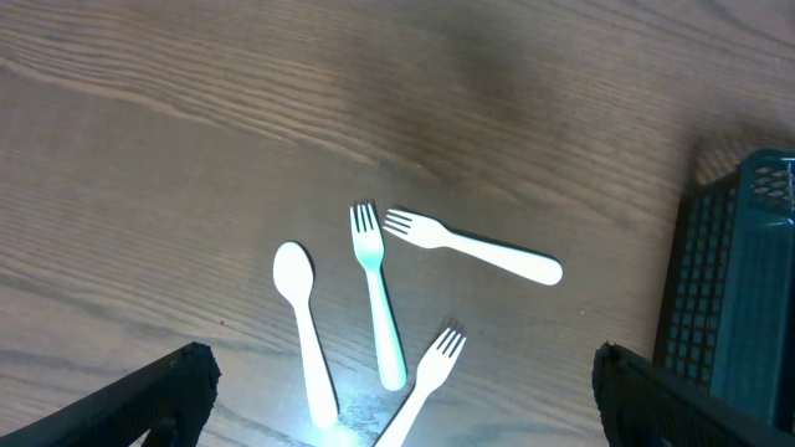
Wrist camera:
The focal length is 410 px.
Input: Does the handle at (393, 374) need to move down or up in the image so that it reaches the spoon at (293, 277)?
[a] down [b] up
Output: b
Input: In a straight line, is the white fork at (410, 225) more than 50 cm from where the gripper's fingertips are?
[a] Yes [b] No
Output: b
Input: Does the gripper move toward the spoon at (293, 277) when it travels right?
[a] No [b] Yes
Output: a
